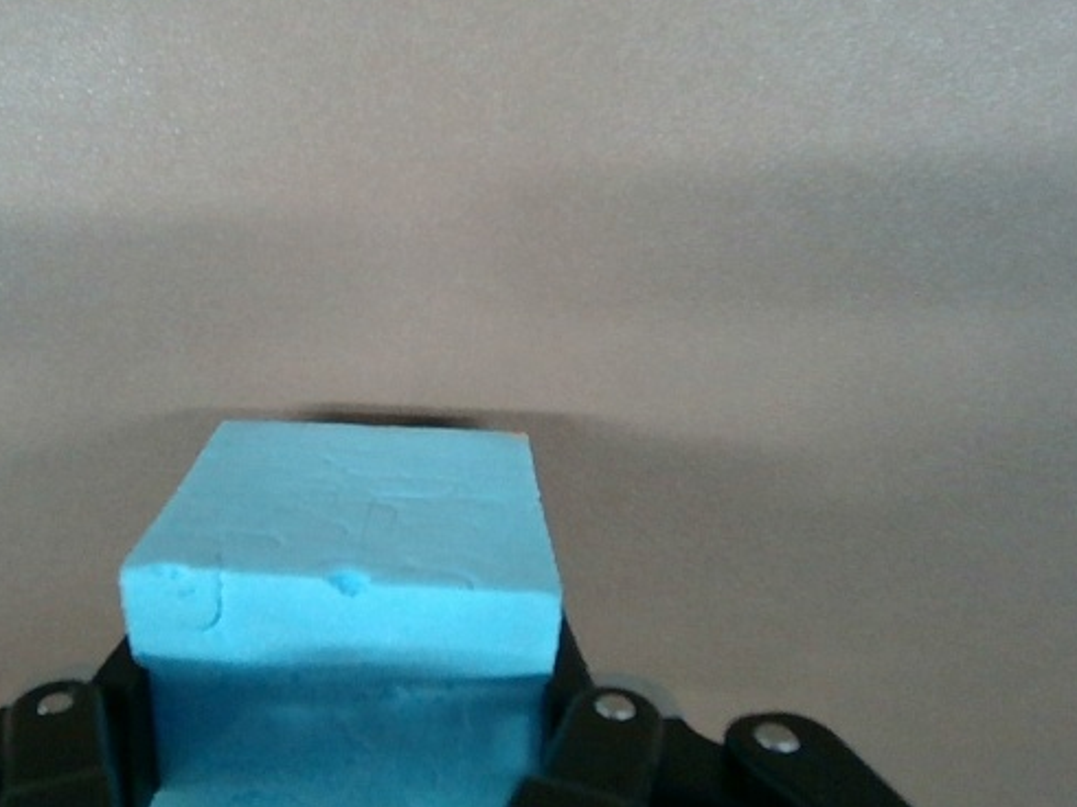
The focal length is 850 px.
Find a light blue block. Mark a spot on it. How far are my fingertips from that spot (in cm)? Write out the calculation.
Where the fingertips would meet: pixel (359, 648), depth ≈ 16.4 cm
Light blue block: pixel (345, 590), depth ≈ 11.3 cm
Forward = object depth - fingertip depth = 11.3 - 16.4 = -5.1 cm
Right of the fingertips ≈ 0.1 cm
Down from the fingertips ≈ -2.7 cm
Total distance = sqrt(forward^2 + right^2 + down^2) = sqrt((-5.1)^2 + 0.1^2 + (-2.7)^2) = 5.8 cm
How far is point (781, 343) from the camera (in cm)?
18.1
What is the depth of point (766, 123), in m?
0.173
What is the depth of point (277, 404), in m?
0.193
